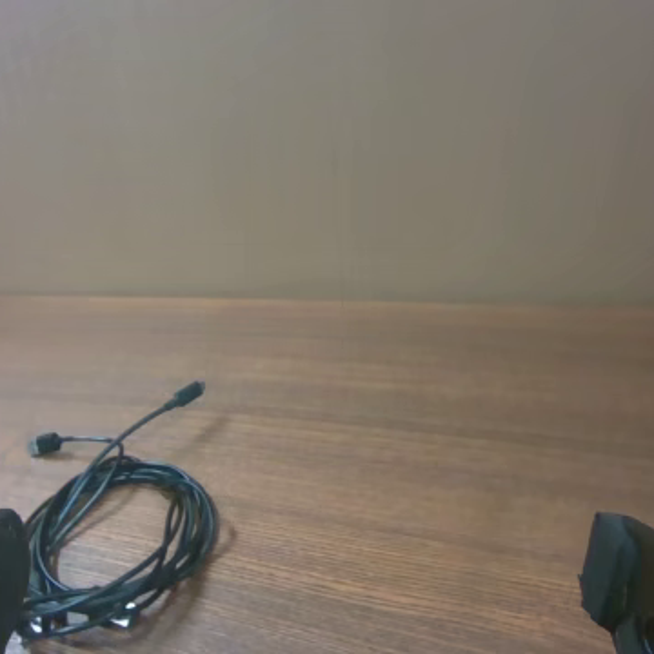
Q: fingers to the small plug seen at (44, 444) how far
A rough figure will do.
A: 16 inches
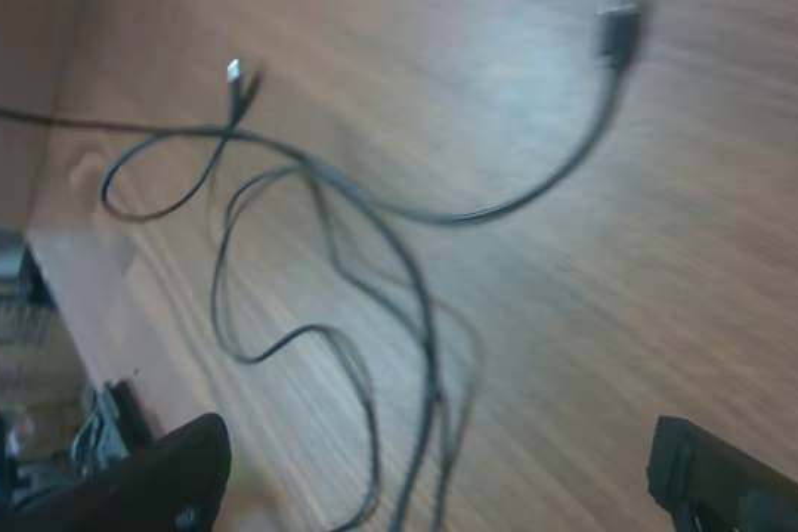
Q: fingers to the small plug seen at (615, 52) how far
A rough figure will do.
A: 8 inches
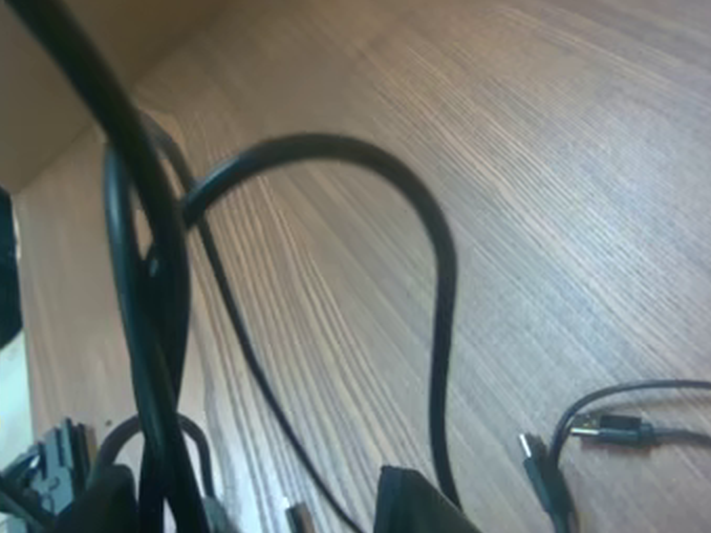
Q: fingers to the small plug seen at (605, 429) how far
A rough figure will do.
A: 11 inches
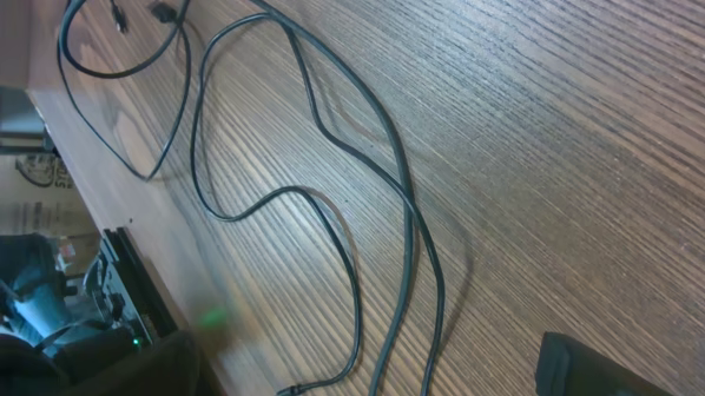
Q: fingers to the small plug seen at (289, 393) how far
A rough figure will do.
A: 8 inches
